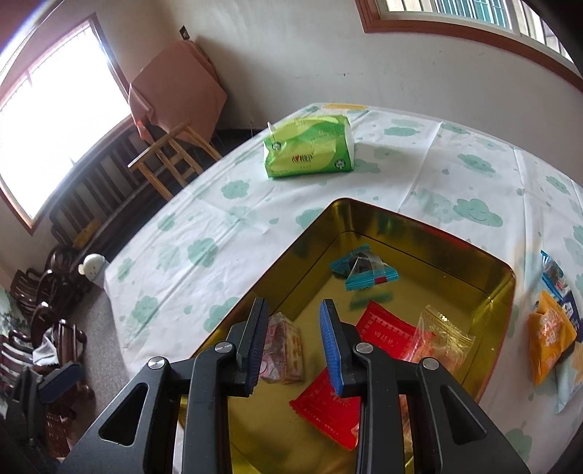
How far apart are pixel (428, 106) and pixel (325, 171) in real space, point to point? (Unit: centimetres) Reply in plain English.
From pixel (428, 106) to pixel (325, 171) it is 96.0 cm.

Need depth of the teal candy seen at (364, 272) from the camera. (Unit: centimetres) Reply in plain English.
The teal candy seen at (364, 272) has a depth from the camera of 17.4 cm.

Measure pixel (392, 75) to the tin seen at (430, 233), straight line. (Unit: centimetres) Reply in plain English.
Measured point to point, pixel (392, 75) and the tin seen at (430, 233) are 111.9 cm apart.

